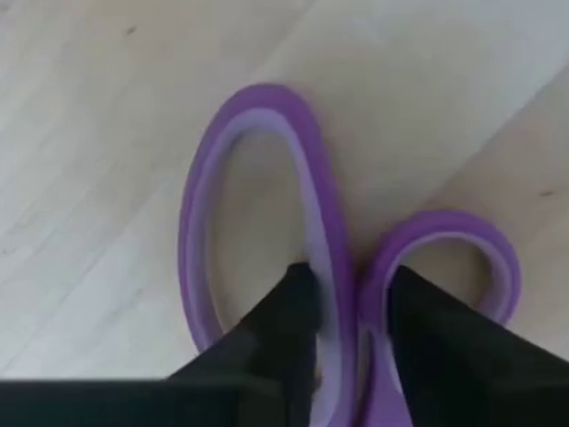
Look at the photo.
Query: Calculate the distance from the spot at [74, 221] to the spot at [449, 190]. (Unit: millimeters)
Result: 79
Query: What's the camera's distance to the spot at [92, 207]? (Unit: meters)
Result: 0.098
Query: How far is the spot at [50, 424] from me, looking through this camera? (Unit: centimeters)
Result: 3.7
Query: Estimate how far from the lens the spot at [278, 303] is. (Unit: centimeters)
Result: 8.4
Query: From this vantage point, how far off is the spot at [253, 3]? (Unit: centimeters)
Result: 8.3
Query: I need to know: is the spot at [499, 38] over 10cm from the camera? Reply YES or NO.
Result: NO.
